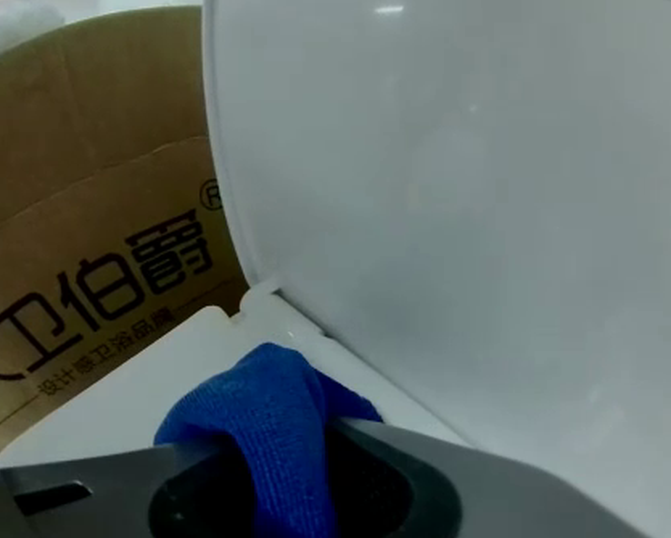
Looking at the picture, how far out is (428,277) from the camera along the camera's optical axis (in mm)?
84

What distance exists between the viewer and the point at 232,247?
0.29 meters

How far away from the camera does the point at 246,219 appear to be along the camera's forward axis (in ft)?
0.51

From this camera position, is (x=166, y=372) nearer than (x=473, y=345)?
No

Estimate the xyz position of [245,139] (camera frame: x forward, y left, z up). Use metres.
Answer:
(0.119, 0.046, 0.071)

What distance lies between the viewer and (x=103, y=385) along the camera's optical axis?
0.12 m

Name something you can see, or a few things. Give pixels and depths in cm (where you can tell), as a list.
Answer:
- lid (514, 184): 5.5 cm
- blue cloth (280, 448)

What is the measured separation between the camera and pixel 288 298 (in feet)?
0.54

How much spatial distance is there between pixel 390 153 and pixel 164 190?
22.6 cm

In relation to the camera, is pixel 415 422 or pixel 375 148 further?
pixel 415 422

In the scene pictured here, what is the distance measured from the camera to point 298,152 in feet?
0.33

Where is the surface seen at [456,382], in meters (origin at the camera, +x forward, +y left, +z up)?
(0.091, -0.052, -0.046)

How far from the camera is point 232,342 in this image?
0.15 meters

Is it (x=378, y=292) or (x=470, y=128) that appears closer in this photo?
(x=470, y=128)

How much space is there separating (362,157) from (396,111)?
0.02 metres

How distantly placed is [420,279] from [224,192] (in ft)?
0.44

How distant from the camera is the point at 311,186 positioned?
104mm

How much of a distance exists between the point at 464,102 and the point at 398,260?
0.06 metres
